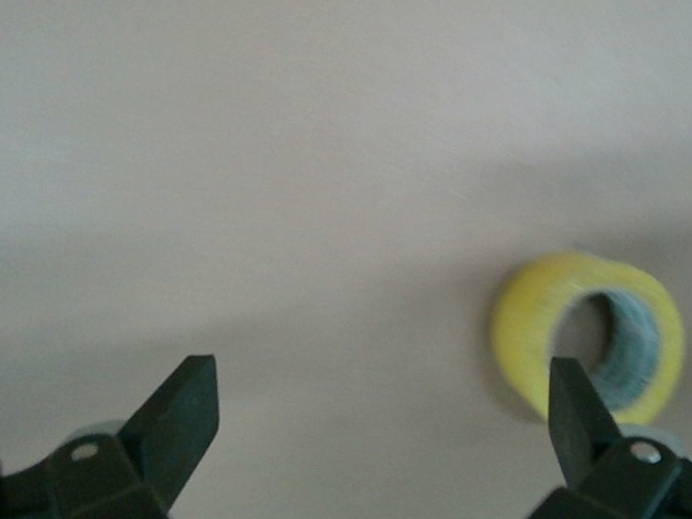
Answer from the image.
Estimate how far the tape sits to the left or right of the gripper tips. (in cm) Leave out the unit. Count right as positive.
+14.5
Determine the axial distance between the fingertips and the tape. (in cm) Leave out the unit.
17.9
